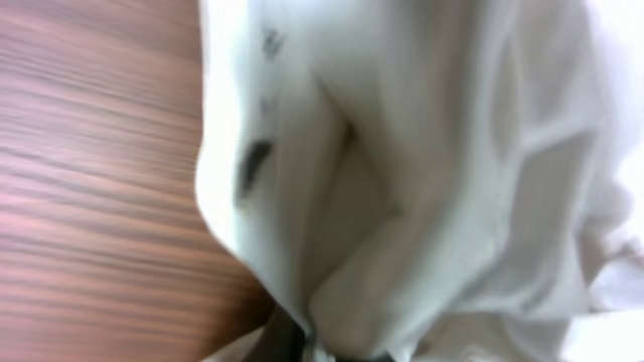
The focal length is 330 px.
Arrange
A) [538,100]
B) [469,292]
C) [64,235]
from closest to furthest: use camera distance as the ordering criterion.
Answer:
[64,235] → [538,100] → [469,292]

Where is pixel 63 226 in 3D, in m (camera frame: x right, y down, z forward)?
(-0.072, 0.013, 0.090)

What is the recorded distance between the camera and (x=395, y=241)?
0.12 meters

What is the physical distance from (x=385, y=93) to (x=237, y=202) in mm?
55

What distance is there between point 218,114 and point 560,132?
121 mm

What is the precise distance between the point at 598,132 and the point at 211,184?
141 millimetres

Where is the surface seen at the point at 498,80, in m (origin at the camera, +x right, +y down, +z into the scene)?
(0.057, -0.033, 0.105)

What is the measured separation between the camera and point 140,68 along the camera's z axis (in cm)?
7.5

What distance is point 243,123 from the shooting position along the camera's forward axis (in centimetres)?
8.9

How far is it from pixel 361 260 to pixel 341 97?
0.06 m

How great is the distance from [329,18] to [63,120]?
6.9cm

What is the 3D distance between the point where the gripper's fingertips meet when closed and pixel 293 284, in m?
0.01

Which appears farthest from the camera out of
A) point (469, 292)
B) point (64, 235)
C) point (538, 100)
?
point (469, 292)

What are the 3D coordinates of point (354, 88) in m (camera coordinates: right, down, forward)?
(0.009, -0.027, 0.094)

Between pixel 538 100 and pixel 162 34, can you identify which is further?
pixel 538 100

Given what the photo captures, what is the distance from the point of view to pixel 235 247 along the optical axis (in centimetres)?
10.7

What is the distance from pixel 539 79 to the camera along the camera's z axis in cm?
10.9

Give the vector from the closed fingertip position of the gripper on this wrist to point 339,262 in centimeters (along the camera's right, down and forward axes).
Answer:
(0.7, -0.6, 1.7)

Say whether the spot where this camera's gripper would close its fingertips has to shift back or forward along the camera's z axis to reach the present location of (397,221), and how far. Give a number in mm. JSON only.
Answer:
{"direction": "forward", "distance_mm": 20}

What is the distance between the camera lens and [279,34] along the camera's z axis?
0.271ft

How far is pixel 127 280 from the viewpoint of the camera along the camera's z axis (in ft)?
0.34

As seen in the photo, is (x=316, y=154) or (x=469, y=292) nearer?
(x=316, y=154)

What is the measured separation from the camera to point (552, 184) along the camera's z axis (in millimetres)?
130

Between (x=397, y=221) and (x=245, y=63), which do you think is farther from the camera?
(x=397, y=221)

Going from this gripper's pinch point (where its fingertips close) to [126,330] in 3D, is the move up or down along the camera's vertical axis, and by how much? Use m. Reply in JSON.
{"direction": "down", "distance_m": 0.019}

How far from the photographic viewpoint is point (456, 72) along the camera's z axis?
10.0cm

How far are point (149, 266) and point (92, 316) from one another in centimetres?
2.9
